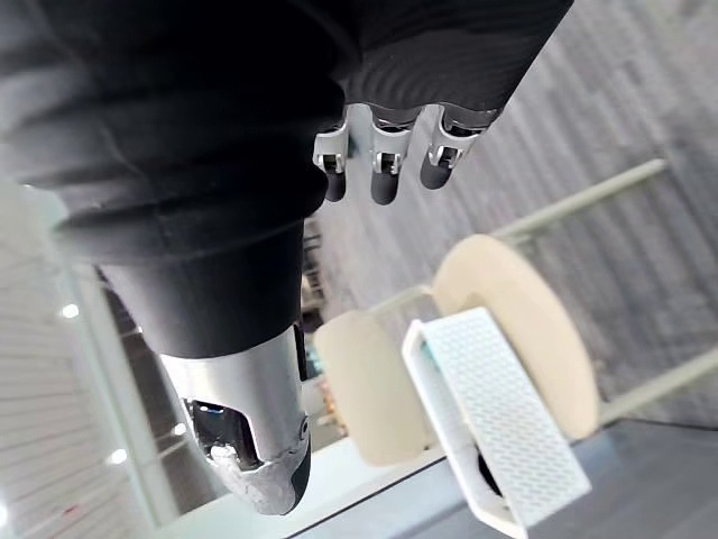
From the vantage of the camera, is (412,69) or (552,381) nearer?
(412,69)

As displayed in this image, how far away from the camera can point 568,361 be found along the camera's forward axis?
50.3 centimetres

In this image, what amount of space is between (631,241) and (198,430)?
98.4cm

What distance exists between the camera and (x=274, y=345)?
6.1 cm

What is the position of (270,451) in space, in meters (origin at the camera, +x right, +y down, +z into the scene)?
(-0.016, 0.034, 0.067)

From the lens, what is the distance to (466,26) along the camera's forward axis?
65mm

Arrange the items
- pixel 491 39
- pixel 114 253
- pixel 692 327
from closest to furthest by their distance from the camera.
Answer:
pixel 114 253, pixel 491 39, pixel 692 327

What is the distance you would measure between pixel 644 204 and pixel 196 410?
94.8 centimetres

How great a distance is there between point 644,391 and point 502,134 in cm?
76.4

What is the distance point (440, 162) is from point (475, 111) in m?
0.064

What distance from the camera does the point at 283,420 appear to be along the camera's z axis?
0.066m

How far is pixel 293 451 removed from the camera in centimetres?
7.1

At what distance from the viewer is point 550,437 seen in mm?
570

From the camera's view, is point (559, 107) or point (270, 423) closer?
point (270, 423)

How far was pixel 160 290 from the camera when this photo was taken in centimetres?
5.1

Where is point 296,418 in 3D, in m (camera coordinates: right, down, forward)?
(-0.011, 0.028, 0.070)

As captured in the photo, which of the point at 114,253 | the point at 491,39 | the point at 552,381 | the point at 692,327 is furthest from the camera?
the point at 692,327

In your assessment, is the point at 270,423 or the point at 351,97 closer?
the point at 270,423

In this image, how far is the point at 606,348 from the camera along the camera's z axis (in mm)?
953

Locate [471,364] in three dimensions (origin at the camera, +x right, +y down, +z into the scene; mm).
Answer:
(218, 151, 621)

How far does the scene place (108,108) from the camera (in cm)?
3.9

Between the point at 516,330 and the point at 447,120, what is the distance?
1.726ft

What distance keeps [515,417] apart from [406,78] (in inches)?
24.94
